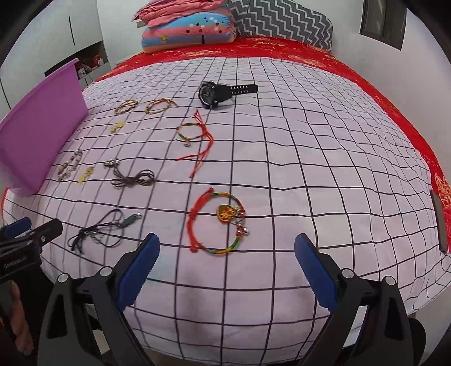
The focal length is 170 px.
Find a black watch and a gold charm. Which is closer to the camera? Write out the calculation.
Black watch: at (212, 93), depth ≈ 28.5 cm
Gold charm: at (226, 212), depth ≈ 18.1 cm
Depths: 18.1 < 28.5
Closer to the camera: gold charm
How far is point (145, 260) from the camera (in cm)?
8.5
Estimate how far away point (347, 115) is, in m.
0.307
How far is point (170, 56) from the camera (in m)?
0.695
